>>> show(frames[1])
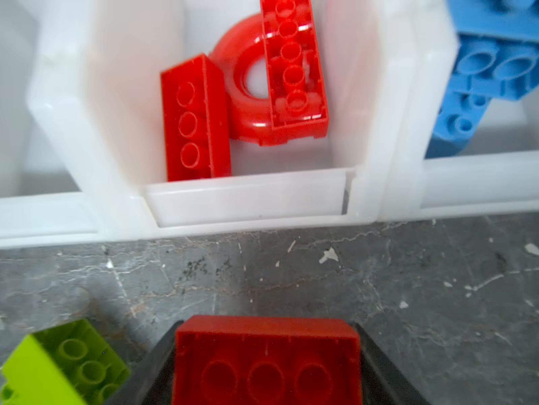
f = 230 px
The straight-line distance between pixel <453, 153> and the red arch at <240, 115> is twelve centimetres.
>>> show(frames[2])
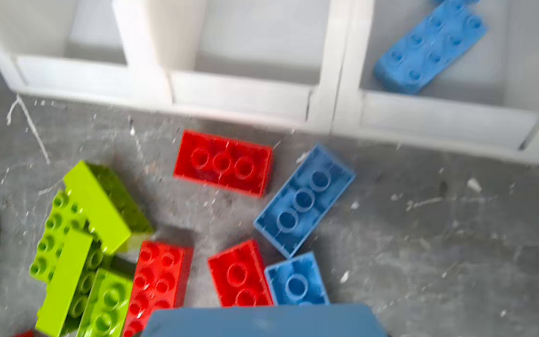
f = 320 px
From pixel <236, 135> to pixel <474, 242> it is seventeen centimetres.
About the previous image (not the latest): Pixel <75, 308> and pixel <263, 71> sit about nineteen centimetres from each other.
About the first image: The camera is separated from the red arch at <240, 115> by fourteen centimetres.
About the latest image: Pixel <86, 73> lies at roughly twenty-two centimetres from the camera.
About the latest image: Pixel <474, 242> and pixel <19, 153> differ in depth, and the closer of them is pixel <474, 242>.
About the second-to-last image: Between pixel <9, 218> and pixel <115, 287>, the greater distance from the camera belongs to pixel <115, 287>.
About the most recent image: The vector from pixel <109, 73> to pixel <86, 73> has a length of two centimetres.
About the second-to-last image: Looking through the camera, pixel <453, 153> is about twelve centimetres away.
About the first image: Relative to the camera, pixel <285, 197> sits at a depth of ten centimetres.
